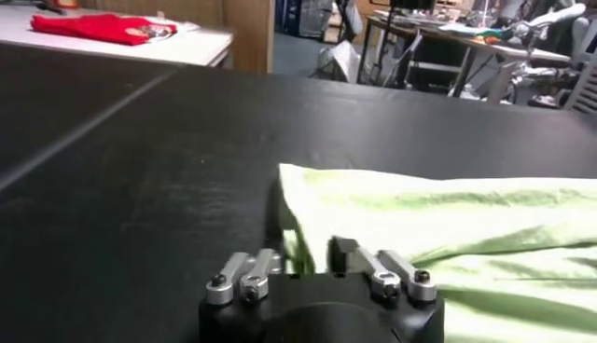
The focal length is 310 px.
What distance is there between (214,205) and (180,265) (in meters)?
0.06

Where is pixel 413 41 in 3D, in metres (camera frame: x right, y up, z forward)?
(0.786, 0.902, 2.095)

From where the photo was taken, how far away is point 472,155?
1.327 feet

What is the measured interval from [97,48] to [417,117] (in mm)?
652

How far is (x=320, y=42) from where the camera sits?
572.2 cm

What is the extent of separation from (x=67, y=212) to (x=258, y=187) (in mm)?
147

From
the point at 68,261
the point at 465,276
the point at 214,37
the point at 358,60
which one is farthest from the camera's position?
the point at 358,60

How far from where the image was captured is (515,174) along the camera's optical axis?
14.71 inches

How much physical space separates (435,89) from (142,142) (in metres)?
4.02

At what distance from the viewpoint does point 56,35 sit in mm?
683

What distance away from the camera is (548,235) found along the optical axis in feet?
0.85

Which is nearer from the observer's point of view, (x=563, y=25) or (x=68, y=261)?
(x=68, y=261)

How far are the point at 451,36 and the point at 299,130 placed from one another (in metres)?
1.80

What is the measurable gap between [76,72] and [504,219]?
0.62 m

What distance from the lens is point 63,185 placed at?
0.816 feet

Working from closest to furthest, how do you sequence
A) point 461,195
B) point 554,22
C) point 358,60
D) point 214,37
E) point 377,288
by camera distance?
1. point 377,288
2. point 461,195
3. point 214,37
4. point 554,22
5. point 358,60

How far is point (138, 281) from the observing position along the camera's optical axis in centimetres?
18.2

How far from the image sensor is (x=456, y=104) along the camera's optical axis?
0.58 meters

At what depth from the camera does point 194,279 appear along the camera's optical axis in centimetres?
18.9

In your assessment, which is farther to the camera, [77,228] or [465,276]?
[465,276]

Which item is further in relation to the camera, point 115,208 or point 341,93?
point 341,93

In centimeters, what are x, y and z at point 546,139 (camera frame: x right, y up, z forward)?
(39.6, 5.4, 48.7)

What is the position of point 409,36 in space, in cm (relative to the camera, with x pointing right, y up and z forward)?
(75.7, 93.0, 208.7)
